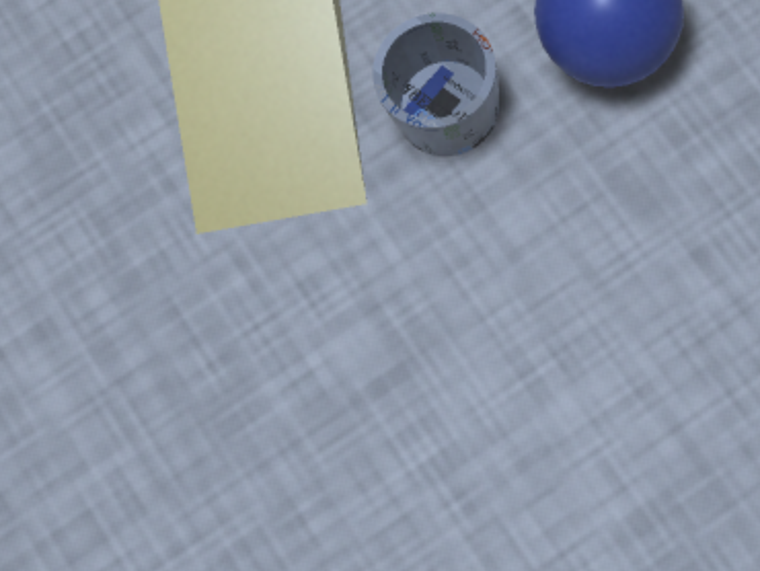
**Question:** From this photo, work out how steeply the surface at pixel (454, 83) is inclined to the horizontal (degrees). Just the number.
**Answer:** 0

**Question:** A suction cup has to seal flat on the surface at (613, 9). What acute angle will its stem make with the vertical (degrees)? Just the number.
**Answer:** 24

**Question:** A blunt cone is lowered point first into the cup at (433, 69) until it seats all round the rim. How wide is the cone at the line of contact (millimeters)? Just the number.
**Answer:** 46

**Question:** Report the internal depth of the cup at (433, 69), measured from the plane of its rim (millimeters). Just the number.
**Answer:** 38

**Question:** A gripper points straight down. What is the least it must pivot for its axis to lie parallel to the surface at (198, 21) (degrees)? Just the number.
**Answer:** 75

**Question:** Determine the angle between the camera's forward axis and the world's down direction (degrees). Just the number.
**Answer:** 20

